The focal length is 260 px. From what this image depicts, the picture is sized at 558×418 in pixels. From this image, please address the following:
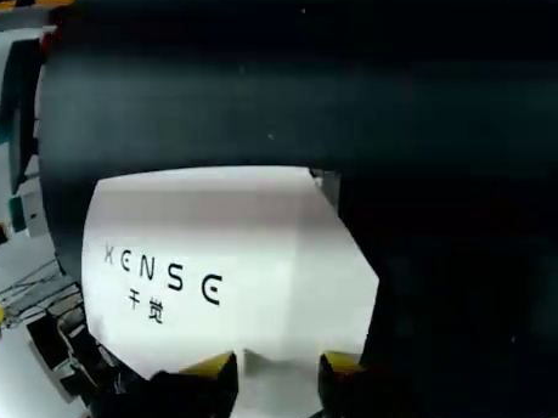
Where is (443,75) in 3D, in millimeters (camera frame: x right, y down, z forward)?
(84, -75, 100)

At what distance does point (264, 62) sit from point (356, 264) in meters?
0.132

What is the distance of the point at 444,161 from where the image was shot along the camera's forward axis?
110mm

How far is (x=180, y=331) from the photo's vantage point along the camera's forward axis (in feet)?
0.427

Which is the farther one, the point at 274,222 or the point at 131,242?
the point at 131,242

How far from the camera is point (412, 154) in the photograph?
118 mm

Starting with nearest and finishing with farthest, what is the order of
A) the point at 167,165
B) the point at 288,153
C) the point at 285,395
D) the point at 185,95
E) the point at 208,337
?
the point at 285,395 → the point at 208,337 → the point at 288,153 → the point at 185,95 → the point at 167,165

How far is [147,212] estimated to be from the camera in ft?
0.522

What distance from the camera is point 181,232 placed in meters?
0.143

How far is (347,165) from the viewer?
0.135 metres

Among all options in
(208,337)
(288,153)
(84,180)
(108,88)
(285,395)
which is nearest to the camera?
(285,395)

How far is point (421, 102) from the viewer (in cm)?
11.0

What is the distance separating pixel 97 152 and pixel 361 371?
0.343 meters

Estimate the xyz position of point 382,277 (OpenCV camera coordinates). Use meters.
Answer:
(0.060, 0.038, 0.136)

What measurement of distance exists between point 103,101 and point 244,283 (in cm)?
28.3

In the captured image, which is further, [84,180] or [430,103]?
[84,180]

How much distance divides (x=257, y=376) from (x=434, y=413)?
0.528ft

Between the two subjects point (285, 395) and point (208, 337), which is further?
point (208, 337)

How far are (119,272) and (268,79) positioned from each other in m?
0.168

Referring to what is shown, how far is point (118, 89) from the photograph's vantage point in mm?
218

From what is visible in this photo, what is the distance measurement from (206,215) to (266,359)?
82 mm

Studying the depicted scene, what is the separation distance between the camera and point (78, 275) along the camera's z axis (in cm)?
39.3

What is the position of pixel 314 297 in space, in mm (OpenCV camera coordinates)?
(16, 40, 111)
